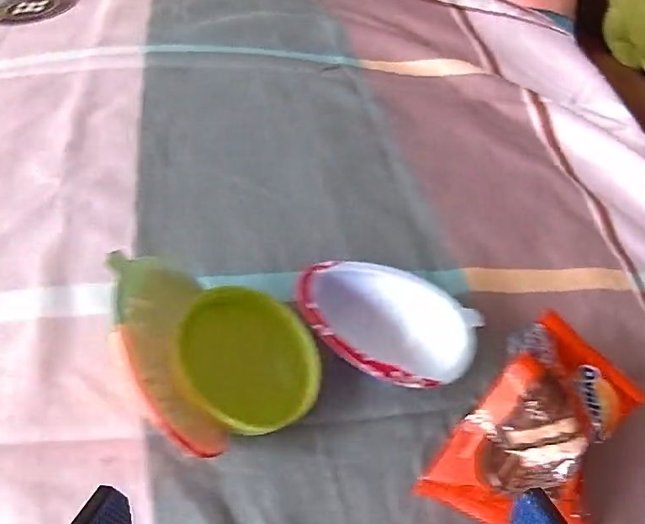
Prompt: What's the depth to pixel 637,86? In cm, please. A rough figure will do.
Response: 75

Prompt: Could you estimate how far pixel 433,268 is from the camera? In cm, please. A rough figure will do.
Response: 26

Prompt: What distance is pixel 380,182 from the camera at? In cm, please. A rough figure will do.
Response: 29

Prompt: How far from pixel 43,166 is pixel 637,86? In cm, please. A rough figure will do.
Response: 90

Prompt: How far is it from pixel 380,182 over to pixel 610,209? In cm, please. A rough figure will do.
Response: 19

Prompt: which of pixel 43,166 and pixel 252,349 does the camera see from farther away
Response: pixel 43,166

